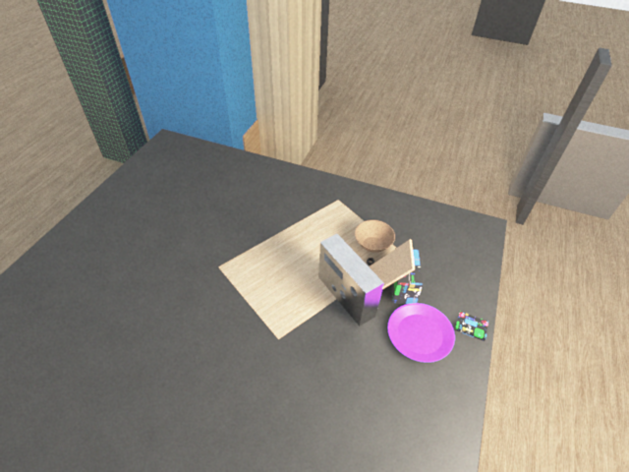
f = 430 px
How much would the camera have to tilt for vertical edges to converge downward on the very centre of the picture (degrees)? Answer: About 42°
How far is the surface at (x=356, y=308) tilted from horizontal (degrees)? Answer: About 90°
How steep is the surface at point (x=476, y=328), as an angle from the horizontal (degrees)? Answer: About 11°
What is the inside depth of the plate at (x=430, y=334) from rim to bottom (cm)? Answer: About 1.1 centimeters
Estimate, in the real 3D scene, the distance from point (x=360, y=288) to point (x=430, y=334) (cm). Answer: About 21.8 centimeters
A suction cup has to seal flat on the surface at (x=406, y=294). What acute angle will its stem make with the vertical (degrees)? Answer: About 90°
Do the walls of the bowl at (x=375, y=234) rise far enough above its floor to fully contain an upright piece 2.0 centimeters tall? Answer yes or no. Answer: Yes
